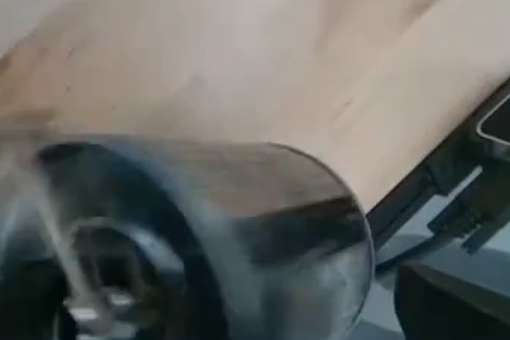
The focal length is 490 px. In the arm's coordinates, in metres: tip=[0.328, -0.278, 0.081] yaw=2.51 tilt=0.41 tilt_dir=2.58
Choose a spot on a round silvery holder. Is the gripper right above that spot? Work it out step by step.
Round silvery holder: at (170, 289)
Spot straight below the gripper: (232, 289)
Error right in the image ≈ -0.014 m
Error up in the image ≈ 0.002 m
Image right, in the arm's axes = (cos(yaw), sin(yaw)) = (cos(2.51), sin(2.51)) = (-0.807, 0.590)
Image up, in the arm's axes = (-sin(yaw), cos(yaw)) = (-0.590, -0.807)
Move = error right × image right + error up × image up = -0.014 × (-0.807, 0.590) + 0.002 × (-0.590, -0.807) = (0.010, -0.010) m
Target = tip + move = (0.328, -0.278) + (0.010, -0.010) = (0.338, -0.288) m
Length of the move = √(0.010² + (-0.010)²) = 0.014 m
Lined up (within 0.02 m)? 0.014 < 0.02, so yes
